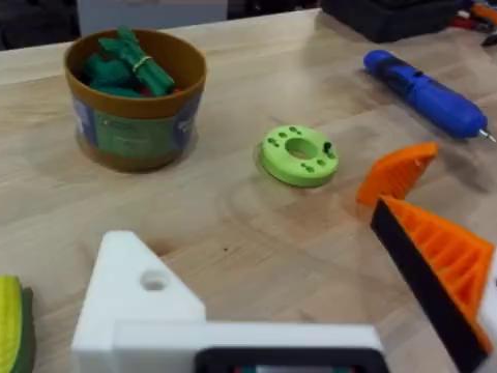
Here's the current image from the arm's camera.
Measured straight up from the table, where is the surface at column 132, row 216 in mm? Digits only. 0
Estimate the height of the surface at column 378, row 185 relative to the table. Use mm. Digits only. 31
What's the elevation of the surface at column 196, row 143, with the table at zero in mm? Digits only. 0
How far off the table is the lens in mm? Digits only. 287
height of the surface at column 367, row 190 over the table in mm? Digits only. 19
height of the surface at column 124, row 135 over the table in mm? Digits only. 55
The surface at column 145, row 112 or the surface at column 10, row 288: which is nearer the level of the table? surface at column 10, row 288
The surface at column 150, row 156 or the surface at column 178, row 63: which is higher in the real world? surface at column 178, row 63
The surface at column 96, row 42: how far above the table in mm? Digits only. 97
